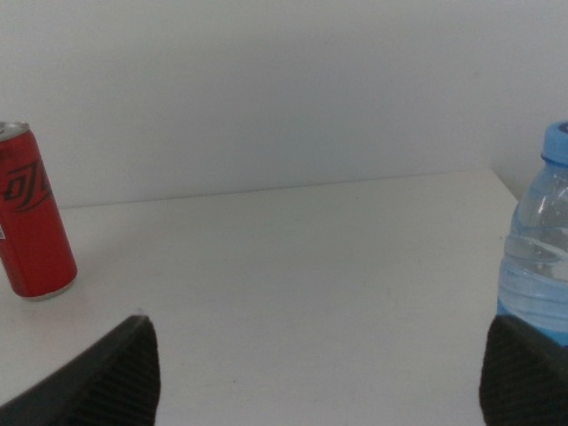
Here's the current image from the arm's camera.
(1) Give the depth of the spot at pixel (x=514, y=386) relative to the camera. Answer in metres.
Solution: Close to 0.10m.
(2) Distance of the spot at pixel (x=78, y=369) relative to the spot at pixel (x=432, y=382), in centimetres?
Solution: 30cm
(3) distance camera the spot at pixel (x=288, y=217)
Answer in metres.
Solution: Looks like 0.58m.
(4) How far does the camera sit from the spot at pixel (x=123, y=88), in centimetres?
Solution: Depth: 60cm.
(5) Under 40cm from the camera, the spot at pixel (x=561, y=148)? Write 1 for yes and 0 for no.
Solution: 1
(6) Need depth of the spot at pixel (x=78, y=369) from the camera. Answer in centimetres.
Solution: 9cm or so.
